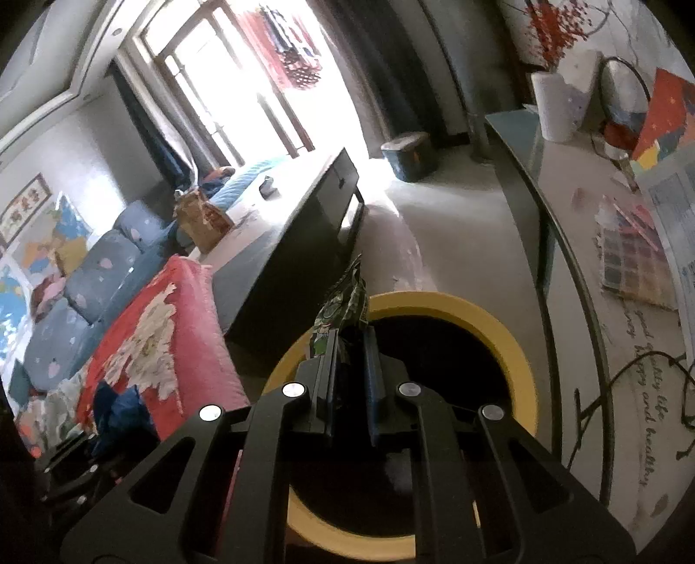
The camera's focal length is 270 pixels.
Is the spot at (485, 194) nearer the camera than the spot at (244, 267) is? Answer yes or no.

No

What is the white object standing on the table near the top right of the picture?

It is a white vase holding red decorative branches.

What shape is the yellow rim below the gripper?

round, like a ring

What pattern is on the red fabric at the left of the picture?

a large pale flower

